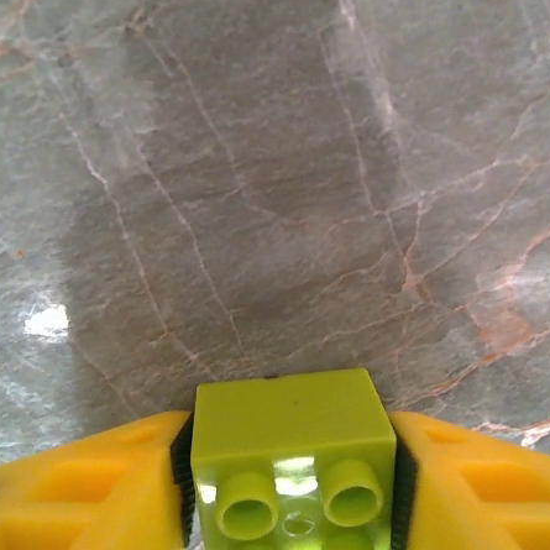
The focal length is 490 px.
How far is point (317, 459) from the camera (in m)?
0.075
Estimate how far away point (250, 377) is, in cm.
9.0
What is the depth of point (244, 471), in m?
0.075
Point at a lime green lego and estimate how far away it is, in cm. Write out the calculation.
Position in the image: (293, 454)
Endpoints: (192, 459), (393, 459)
Size in pixels = 393 − 192 = 201 px
Actual size ≈ 3.2 cm
Depth = focal length × actual size / size in pixels = 490 × 3.2 / 201 = 7.8 cm
